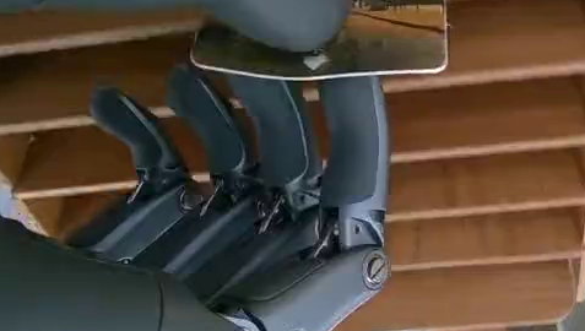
Q1. From the viewpoint of this shot, is pixel 110,113 under 10 inches away? (Y/N)
A1. Y

Q2. Please tell me the depth of pixel 559,216 as seen from the camera. [inches] Roughly is fine. Reply in plain English.
A2. Seen from the camera, pixel 559,216 lies at a depth of 8 inches.

Q3. How far into the scene is the box at pixel 498,169, counting from the camera, in inches? Roughly is fine. Reply in plain English.
A3. The distance between the lens and the box at pixel 498,169 is 8 inches.

Q4. Compute the depth of pixel 550,58 in camera coordinates. [inches] Roughly is fine. Reply in plain English.
A4. The range from the camera to pixel 550,58 is 6 inches.

Q5. does the camera sit more than 13 inches from pixel 453,119
(Y/N)
A5. N

Q6. dist pixel 432,133 to pixel 36,102, in inches? Roughly is fine. Reply in plain English.
A6. From pixel 432,133 to pixel 36,102 it is 6 inches.

Q7. Could you check if pixel 36,102 is closer to the camera than 10 inches? (Y/N)
A7. Y

Q8. What's the distance from my viewpoint to pixel 432,133, in inches? Roughly is fine. Reply in plain English.
A8. The photo places pixel 432,133 at a depth of 7 inches.

